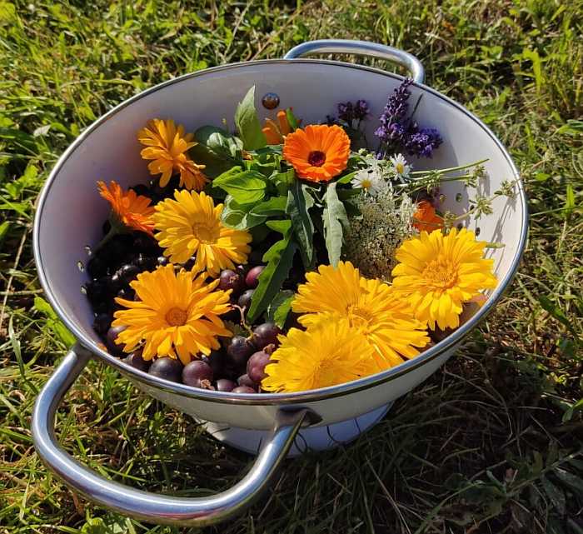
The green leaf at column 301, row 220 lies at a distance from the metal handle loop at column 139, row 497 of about 0.18 metres.
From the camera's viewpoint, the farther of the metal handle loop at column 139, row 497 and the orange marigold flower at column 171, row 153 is the orange marigold flower.
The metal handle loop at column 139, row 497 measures 0.11 metres across.
